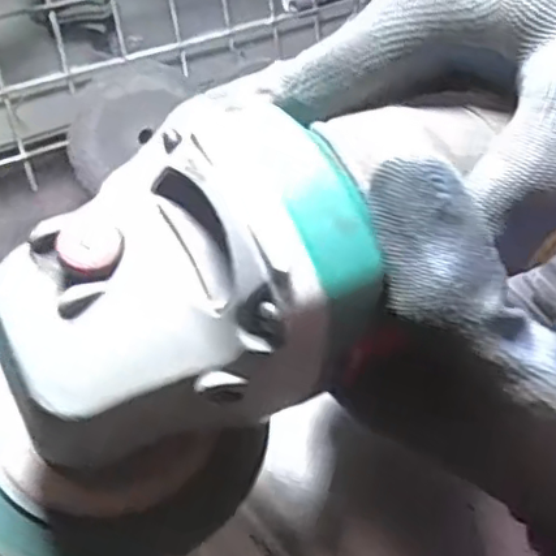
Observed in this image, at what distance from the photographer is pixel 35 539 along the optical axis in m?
0.221

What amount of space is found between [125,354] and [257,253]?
40 millimetres

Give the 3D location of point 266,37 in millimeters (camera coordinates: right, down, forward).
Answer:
(-11, -236, 727)

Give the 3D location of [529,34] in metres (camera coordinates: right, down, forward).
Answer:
(0.070, -0.068, 0.200)

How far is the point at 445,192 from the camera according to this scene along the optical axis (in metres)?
0.178

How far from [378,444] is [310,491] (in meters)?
0.035

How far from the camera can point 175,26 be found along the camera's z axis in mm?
677

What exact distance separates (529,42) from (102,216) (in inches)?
4.92

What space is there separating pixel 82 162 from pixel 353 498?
0.447 meters

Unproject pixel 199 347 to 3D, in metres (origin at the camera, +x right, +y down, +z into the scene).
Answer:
(-0.018, 0.016, 0.180)

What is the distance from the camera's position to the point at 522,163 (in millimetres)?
184

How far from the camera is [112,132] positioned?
65.6 centimetres

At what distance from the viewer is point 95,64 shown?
0.649 m

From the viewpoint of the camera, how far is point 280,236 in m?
0.175

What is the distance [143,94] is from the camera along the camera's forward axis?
654 mm

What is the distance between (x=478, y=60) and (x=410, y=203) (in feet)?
0.194

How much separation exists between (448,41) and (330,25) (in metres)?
0.586

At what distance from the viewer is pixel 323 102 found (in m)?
0.212
